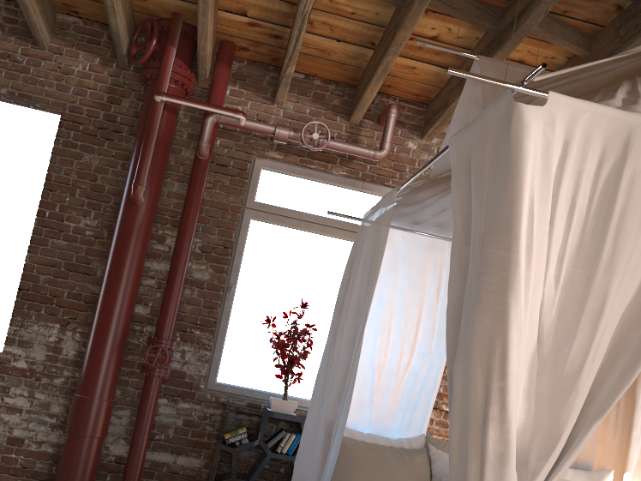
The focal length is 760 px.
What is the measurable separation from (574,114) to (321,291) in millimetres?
3629

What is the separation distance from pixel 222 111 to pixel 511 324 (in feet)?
11.4

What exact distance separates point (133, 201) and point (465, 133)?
3.03m

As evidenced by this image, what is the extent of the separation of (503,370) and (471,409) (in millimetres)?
157

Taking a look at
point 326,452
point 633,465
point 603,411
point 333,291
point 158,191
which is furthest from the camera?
point 333,291

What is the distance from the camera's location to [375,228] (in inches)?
155

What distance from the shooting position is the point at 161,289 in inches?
215

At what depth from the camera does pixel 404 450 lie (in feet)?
13.5

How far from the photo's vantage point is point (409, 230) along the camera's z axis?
4434 mm

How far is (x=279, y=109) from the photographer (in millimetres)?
5803

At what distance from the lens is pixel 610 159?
7.43ft

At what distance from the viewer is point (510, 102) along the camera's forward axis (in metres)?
2.30

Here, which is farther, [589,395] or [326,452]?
[326,452]

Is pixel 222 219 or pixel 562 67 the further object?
pixel 222 219

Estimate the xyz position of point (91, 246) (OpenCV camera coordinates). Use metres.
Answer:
(-1.65, 0.05, 5.44)

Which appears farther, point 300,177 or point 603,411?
point 300,177

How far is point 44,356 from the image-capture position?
5278 millimetres

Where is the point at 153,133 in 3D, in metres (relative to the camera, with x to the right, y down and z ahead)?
(-1.13, -0.72, 5.15)

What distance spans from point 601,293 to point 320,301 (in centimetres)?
364

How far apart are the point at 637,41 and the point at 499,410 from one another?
278 cm

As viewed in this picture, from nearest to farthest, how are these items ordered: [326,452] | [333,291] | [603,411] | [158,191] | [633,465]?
1. [603,411]
2. [326,452]
3. [633,465]
4. [158,191]
5. [333,291]

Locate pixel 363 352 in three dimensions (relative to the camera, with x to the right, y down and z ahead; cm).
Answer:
(25, 65, 434)

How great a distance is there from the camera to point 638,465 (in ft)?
14.1
